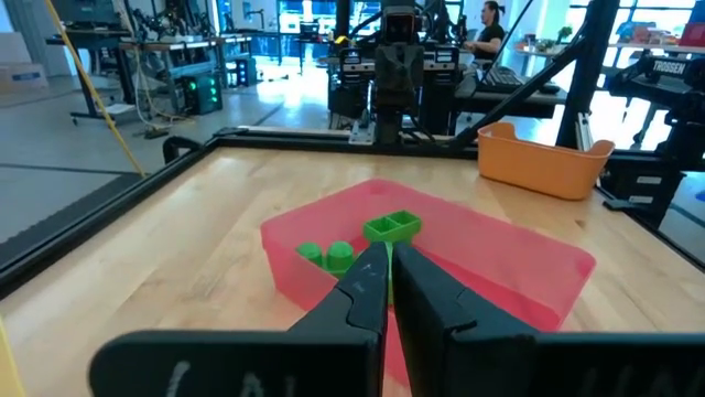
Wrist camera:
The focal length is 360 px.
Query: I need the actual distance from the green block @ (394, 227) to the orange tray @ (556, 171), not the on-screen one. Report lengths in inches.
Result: Somewhere around 12.7 inches.
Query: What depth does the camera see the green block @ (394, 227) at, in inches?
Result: 15.8 inches or so.
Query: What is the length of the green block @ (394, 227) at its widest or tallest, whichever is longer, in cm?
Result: I'd put the green block @ (394, 227) at 6.7 centimeters.
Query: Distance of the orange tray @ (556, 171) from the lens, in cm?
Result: Estimated at 55.6 centimeters.
